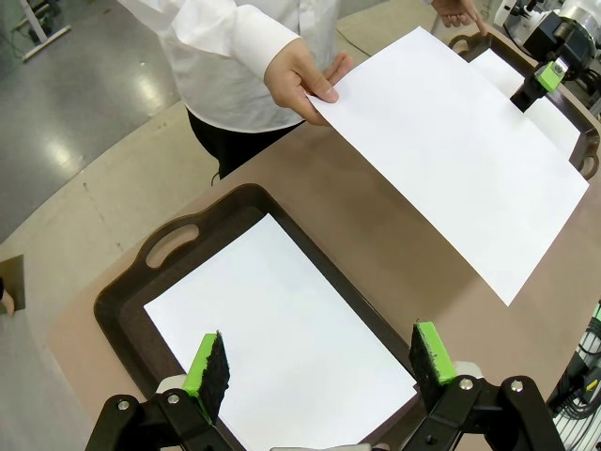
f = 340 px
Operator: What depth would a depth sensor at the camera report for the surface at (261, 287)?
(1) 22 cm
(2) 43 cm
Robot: (2) 43 cm
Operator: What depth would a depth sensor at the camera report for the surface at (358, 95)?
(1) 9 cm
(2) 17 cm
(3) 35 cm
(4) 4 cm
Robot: (3) 35 cm
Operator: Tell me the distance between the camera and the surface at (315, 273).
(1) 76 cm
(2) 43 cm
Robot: (2) 43 cm
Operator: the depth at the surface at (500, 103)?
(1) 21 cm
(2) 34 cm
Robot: (2) 34 cm
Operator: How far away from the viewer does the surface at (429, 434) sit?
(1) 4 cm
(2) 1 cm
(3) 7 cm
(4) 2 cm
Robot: (3) 7 cm
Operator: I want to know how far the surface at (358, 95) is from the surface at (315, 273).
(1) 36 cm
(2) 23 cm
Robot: (2) 23 cm
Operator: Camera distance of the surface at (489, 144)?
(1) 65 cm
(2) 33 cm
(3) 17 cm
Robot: (2) 33 cm
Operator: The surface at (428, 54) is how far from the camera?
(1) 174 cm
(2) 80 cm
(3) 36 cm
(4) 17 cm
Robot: (3) 36 cm
